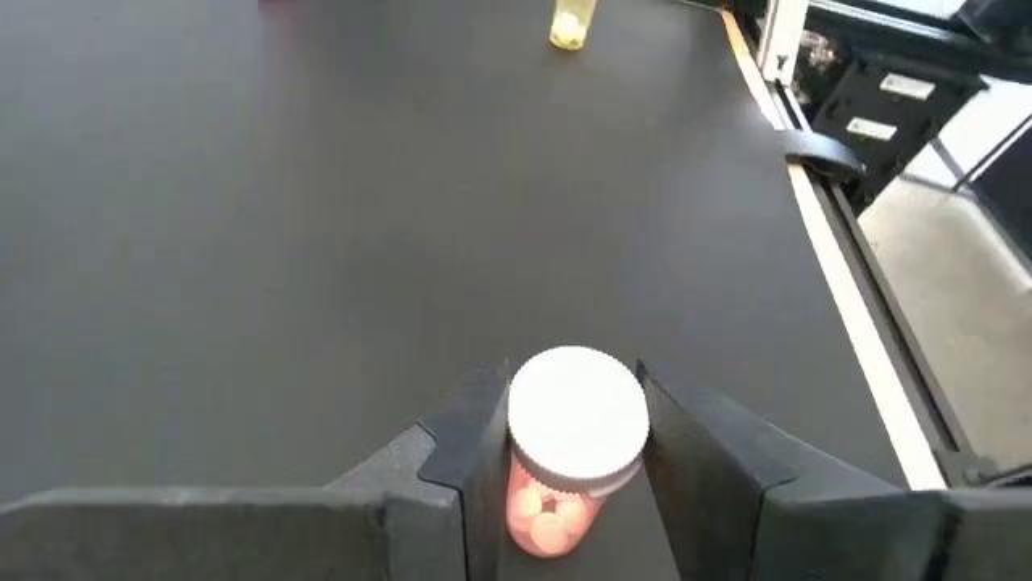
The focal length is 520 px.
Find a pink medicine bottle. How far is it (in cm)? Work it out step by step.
Position in the image: (578, 412)
Edges: (514, 451), (640, 453)
Size in the image = √((640 - 514)² + (453 - 451)²) = 126 px
Physical size ≈ 2.1 cm
Depth = focal length × physical size / size in the image = 520 × 2.1 / 126 = 8.7 cm
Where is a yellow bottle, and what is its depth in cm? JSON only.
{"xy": [568, 33], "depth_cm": 33.2}
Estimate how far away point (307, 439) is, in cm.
15.6
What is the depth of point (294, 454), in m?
0.153
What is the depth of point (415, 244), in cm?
21.6
